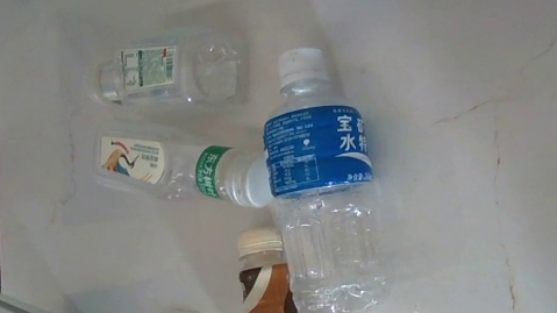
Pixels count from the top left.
If a crop box centered on the white cap at (300,64) were slid until it was centered on the white-labelled bottle at (152,159), would it slide left or right?
A. left
B. right
Answer: A
Suppose someone exchanges the positions of the white cap at (300,64) and the white-labelled bottle at (152,159); where would the white cap at (300,64) sit relative to the white-labelled bottle at (152,159) in the photo, right or left?
A. left
B. right
Answer: A
